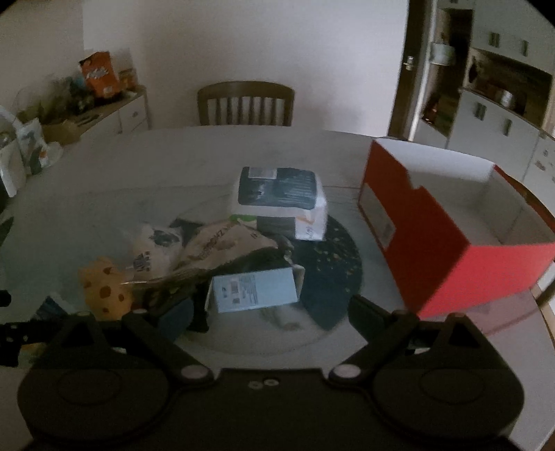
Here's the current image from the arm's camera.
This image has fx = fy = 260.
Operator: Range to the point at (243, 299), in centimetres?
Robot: The point at (243, 299) sits about 21.5 centimetres away.
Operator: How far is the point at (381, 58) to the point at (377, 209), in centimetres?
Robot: About 114.6 centimetres, straight-line.
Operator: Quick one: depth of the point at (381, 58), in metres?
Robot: About 0.972 metres from the camera.
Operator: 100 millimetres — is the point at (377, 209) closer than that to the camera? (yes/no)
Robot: no
